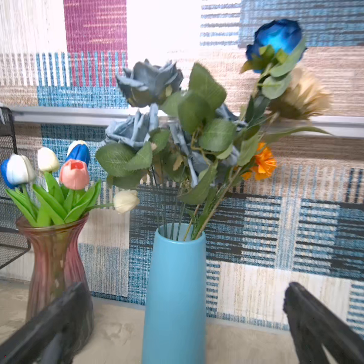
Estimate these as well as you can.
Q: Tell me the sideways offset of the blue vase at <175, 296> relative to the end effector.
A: Left 1.1 cm.
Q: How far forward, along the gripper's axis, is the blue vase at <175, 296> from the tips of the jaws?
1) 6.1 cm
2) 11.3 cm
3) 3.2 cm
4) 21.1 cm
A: 2
